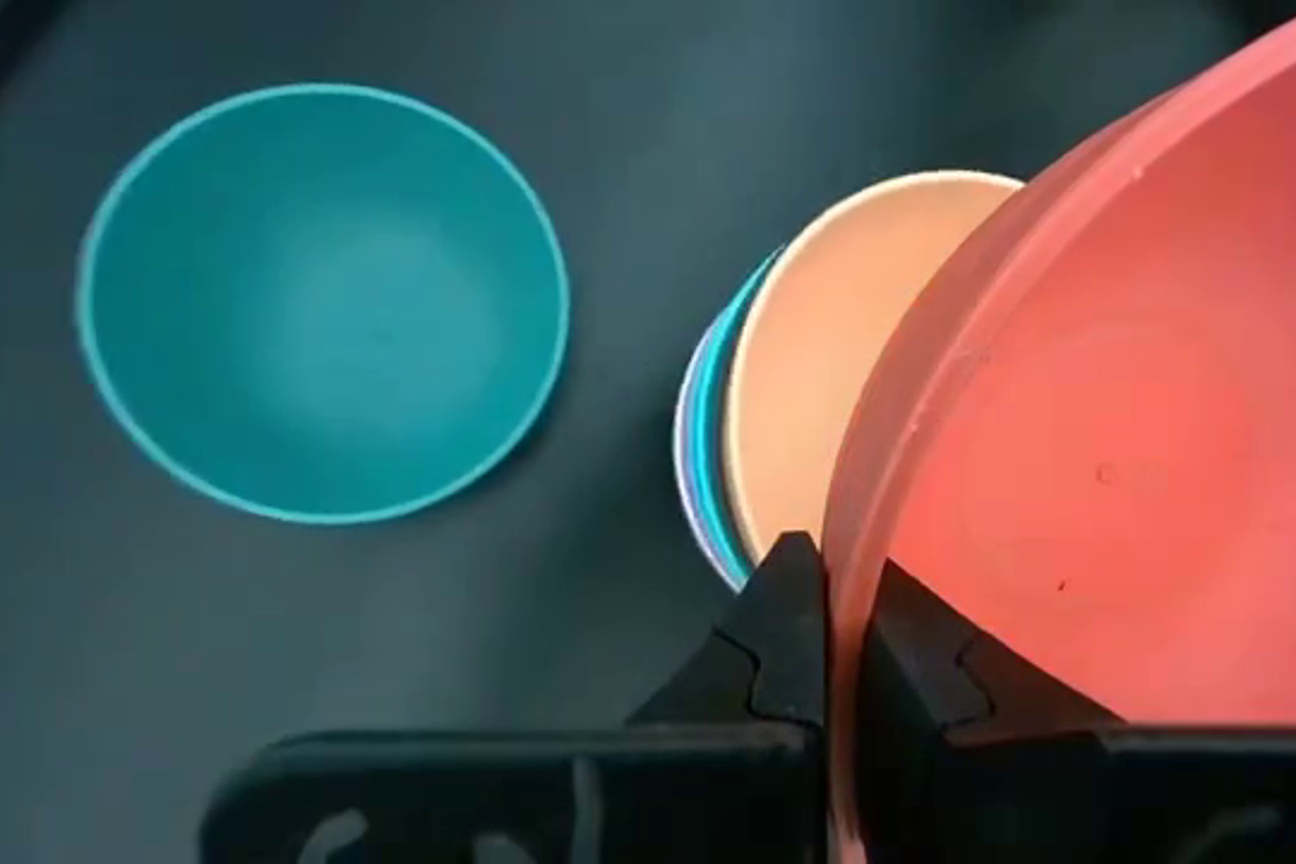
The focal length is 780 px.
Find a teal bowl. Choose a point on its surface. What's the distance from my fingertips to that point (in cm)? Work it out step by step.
Where the fingertips would meet: at (824, 575), depth ≈ 11.0 cm
Teal bowl: at (322, 298), depth ≈ 30.5 cm
Ahead = object depth - fingertip depth = 30.5 - 11.0 = 19.5 cm
Right of the fingertips ≈ -18.0 cm
Down from the fingertips ≈ -7.5 cm
Total distance = sqrt(ahead^2 + right^2 + down^2) = sqrt(19.5^2 + (-18.0)^2 + (-7.5)^2) = 27.6 cm
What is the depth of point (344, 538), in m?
0.320
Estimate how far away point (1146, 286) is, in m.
0.127
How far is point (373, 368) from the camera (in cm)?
30.9
